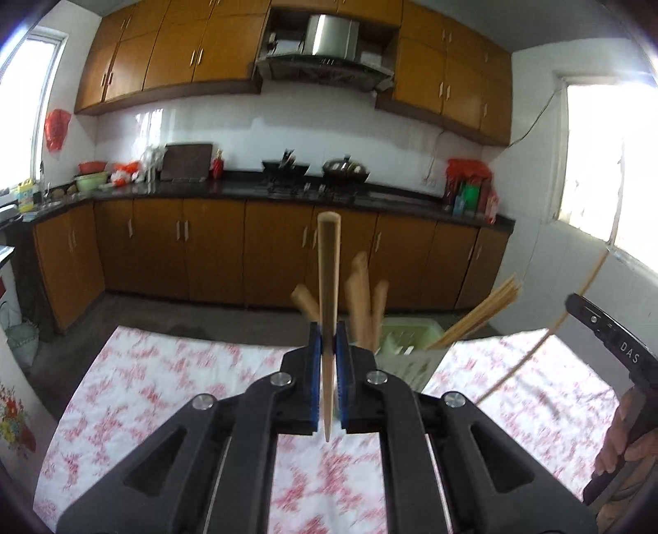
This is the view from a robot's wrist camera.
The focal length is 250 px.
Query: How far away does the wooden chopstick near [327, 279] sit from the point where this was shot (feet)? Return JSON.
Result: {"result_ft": 0.3}
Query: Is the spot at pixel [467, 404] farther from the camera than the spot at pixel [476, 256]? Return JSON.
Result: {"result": false}
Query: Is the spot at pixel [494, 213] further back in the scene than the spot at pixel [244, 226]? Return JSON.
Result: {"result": true}
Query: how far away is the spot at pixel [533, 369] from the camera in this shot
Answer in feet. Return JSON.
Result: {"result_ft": 1.4}
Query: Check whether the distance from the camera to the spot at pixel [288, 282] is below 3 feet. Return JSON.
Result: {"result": false}
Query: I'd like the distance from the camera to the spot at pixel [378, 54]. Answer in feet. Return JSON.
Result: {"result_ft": 4.7}
